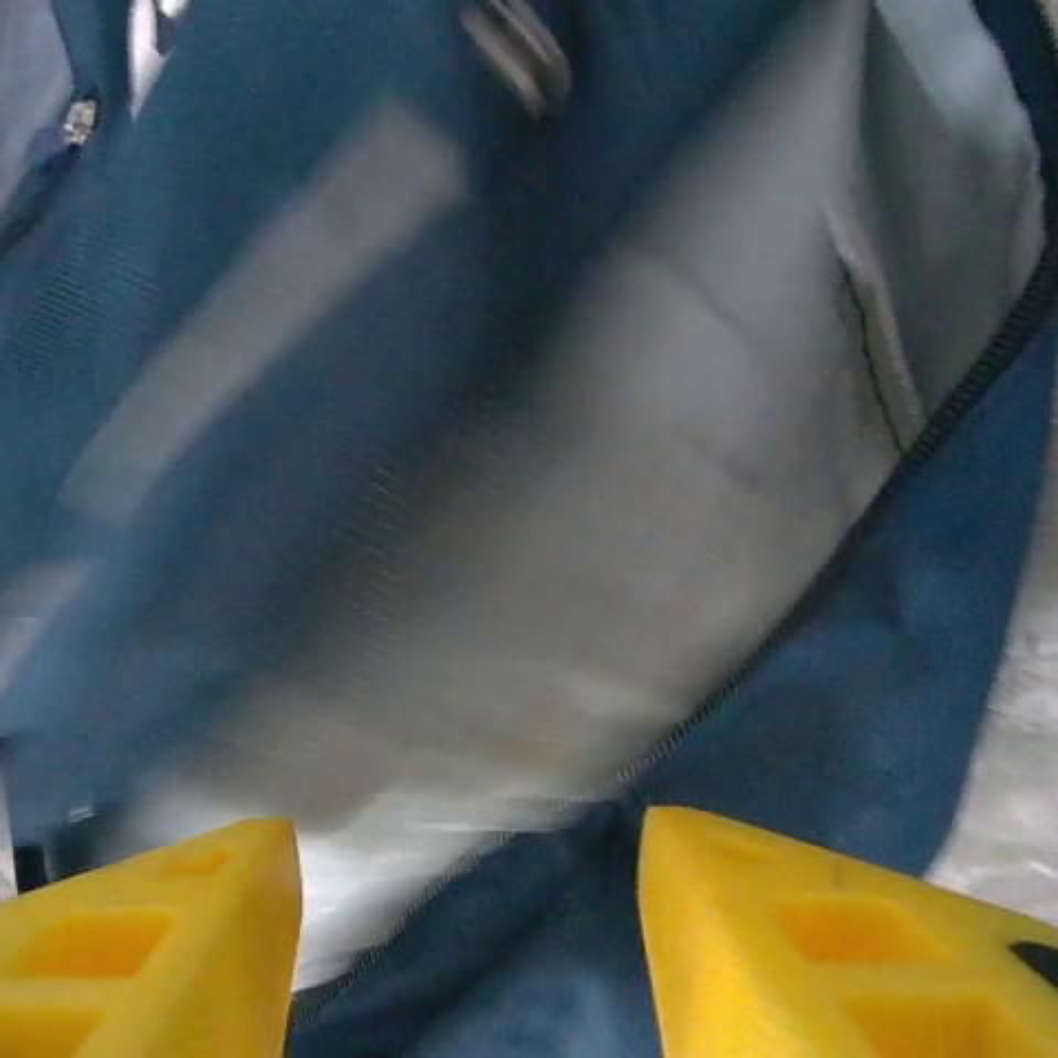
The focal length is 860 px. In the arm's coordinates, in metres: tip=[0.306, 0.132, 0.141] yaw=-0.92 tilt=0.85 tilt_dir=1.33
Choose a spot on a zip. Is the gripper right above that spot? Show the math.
Zip: pixel (1028, 314)
Spot straight below the gripper: (761, 773)
Error right in the picture ≈ 0.056 m
Error up in the picture ≈ 0.088 m
Picture right, in the arm's axes = (cos(yaw), sin(yaw)) = (cos(-0.92), sin(-0.92)) = (0.606, -0.796)
Picture up, in the arm's axes = (-sin(yaw), cos(yaw)) = (0.796, 0.606)
Move = error right * picture right + error up * picture up = 0.056 * (0.606, -0.796) + 0.088 * (0.796, 0.606) = (0.104, 0.009) m
Target = tip + move = (0.306, 0.132) + (0.104, 0.009) = (0.410, 0.141) m
Length of the move = sqrt(0.104^2 + 0.009^2) = 0.104 m
Lined up (within 0.02 m)? 0.104 >= 0.02, so no
